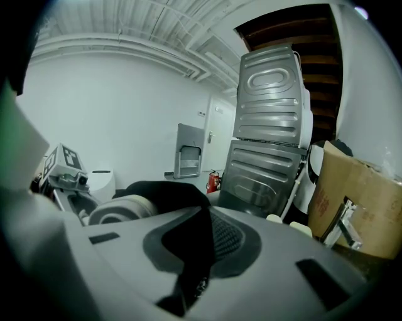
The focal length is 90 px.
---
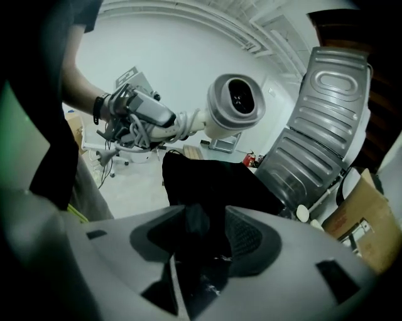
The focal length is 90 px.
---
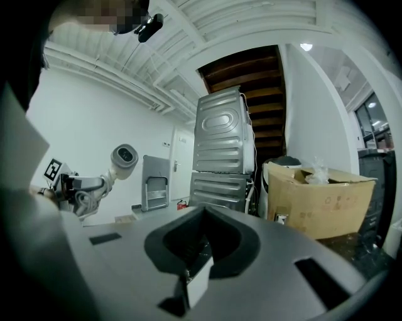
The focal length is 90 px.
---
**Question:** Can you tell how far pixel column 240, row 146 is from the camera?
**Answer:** About 0.69 m.

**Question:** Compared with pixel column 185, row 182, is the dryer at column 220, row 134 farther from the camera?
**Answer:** no

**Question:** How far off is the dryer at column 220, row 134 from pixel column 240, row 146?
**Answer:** roughly 0.21 m

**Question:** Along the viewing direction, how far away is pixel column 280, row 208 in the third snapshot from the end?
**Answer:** About 0.45 m from the camera.

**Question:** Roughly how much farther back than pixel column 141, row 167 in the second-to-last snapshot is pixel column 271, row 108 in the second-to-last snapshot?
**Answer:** That's about 0.72 m.

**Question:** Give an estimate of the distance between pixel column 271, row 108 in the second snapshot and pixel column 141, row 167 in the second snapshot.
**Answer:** Straight line: 3.15 m.

